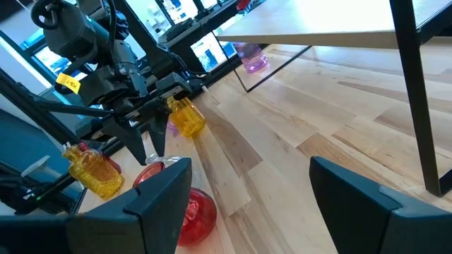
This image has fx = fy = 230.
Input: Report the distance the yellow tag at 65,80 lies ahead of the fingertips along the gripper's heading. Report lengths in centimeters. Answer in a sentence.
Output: Along where the gripper points, the separation between its tips and the yellow tag at 65,80 is 20.2 cm.
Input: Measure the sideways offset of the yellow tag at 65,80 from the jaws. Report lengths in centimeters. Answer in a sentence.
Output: Lining my fingers up with the yellow tag at 65,80 takes a sideways move of 22.7 cm to the left.
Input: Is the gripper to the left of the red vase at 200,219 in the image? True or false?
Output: False.
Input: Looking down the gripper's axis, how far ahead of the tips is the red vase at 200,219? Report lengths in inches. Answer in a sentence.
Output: The fingertips would come level with the red vase at 200,219 after a forward move of 4.6 in.
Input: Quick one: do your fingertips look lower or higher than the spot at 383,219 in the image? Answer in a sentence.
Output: The fingertips are higher in the image.
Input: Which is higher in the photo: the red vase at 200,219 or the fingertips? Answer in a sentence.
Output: The fingertips are higher in the photo.
